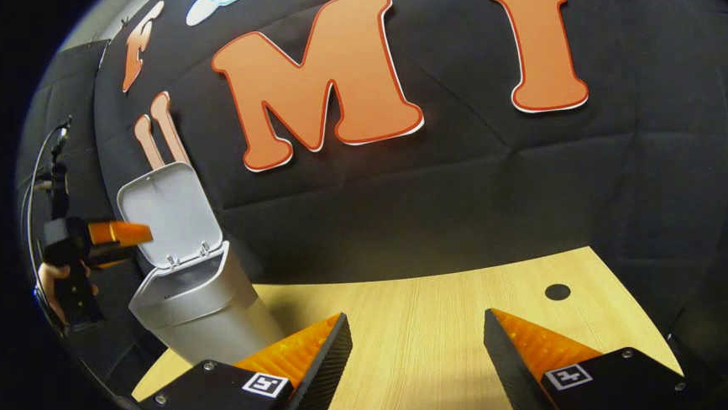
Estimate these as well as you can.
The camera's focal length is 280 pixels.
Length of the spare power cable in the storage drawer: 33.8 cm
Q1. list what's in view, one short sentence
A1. A grey bin with its lid open, a table, large orange letters on a dark backdrop, and gripper fingers with printed markers.

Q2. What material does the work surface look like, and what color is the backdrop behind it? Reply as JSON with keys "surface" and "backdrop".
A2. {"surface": "light wood", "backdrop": "black"}

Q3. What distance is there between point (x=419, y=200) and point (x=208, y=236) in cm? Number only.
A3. 45.9

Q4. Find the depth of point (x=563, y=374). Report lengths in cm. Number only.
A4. 5.7

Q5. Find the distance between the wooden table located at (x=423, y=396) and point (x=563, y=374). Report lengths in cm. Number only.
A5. 38.1

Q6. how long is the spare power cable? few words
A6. 33.8 cm

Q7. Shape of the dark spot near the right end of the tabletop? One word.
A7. Round

